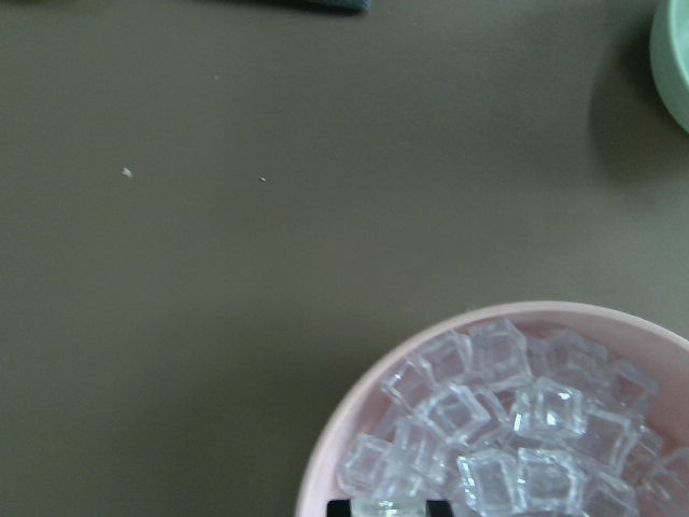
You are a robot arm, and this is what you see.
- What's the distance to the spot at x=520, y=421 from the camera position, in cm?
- It's about 23.2 centimetres away.
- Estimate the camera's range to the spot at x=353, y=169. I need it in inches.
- That's 11.6 inches.
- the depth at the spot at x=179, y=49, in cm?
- Depth: 30.5 centimetres.
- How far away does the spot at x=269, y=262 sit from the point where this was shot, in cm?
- The camera is 29.6 centimetres from the spot at x=269, y=262.
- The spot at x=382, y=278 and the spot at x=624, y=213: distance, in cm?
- Just about 14.3 centimetres.
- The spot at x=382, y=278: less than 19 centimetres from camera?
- No.
